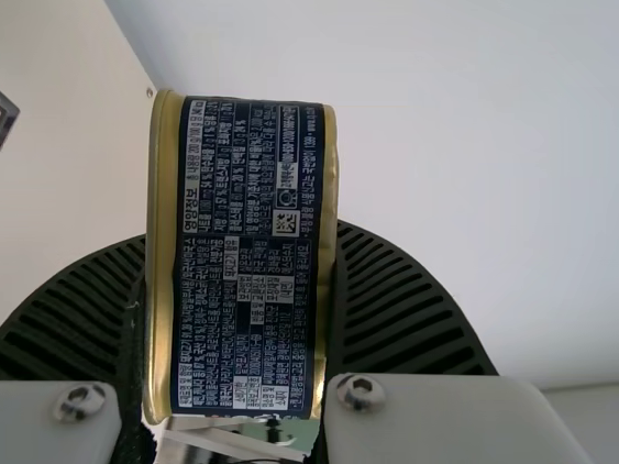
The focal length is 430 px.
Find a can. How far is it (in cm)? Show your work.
Position in the image: (243, 181)
Opposite edges: (236, 415), (246, 100)
Size in pixels = √((246 - 236)² + (415 - 100)²) = 315 px
Physical size ≈ 7.9 cm
Depth = focal length × physical size / size in pixels = 430 × 7.9 / 315 = 10.8 cm
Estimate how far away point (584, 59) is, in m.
0.554
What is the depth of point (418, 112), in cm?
66.6
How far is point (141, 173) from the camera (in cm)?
70.7
